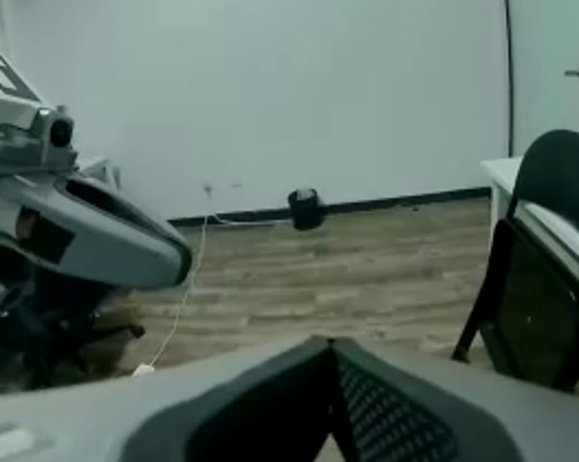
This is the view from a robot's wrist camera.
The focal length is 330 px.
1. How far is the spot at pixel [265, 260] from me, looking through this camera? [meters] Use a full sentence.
In camera coordinates, the spot at pixel [265, 260] has a depth of 2.15 metres.
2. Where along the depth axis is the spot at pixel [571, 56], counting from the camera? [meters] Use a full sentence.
In this image, the depth of the spot at pixel [571, 56] is roughly 1.02 metres.
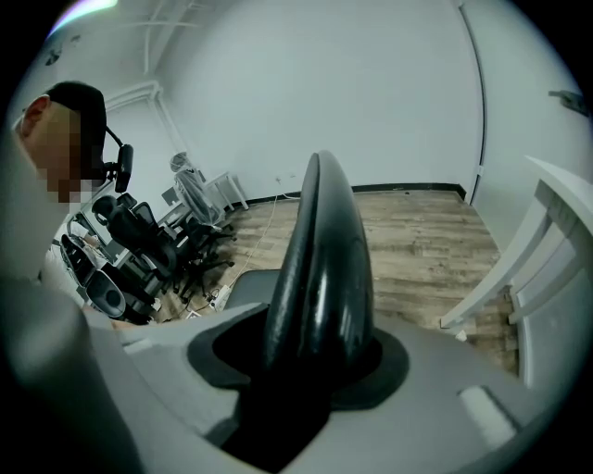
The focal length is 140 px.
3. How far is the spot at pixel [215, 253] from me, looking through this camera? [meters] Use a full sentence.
In camera coordinates, the spot at pixel [215, 253] has a depth of 1.54 metres.
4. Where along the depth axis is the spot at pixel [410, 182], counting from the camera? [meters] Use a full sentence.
In this image, the depth of the spot at pixel [410, 182] is roughly 1.16 metres.
